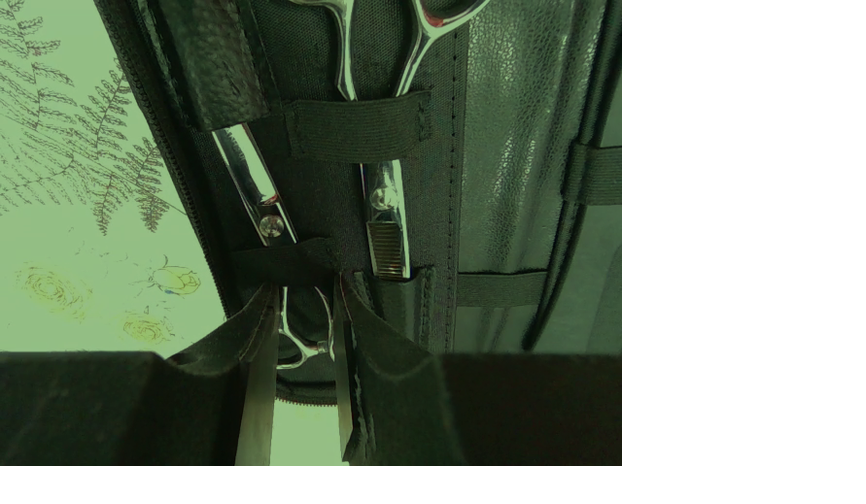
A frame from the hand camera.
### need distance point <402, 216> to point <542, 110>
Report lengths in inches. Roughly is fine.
2 inches.

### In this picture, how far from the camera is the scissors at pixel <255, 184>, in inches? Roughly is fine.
5 inches.

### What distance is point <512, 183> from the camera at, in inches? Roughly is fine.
5 inches.

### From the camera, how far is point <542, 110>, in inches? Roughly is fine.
4 inches.

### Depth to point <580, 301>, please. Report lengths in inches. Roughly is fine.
6 inches.

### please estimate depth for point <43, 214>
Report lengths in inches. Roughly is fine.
6 inches.

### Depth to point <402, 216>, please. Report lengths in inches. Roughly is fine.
5 inches.

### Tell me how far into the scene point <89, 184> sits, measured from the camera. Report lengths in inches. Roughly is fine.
5 inches.

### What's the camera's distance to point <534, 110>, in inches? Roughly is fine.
4 inches.

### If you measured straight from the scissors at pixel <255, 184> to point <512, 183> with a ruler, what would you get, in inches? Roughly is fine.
3 inches.

